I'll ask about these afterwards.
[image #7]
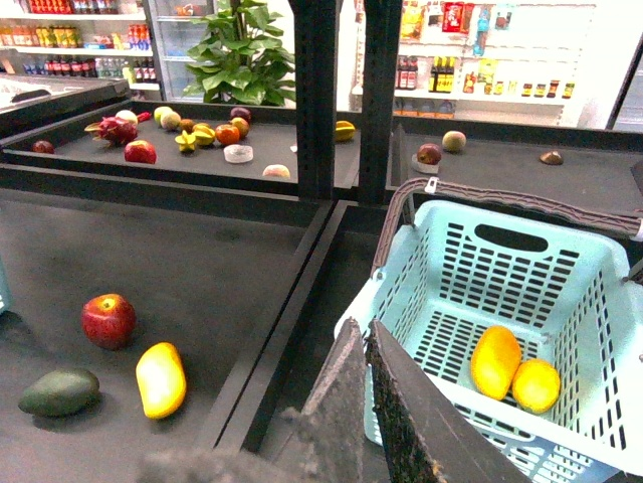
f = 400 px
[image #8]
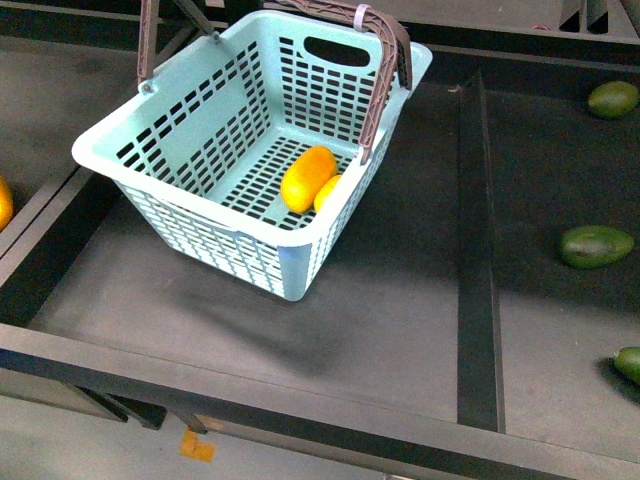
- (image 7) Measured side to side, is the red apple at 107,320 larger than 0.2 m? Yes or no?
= No.
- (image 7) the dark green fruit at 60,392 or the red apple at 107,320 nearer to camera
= dark green fruit
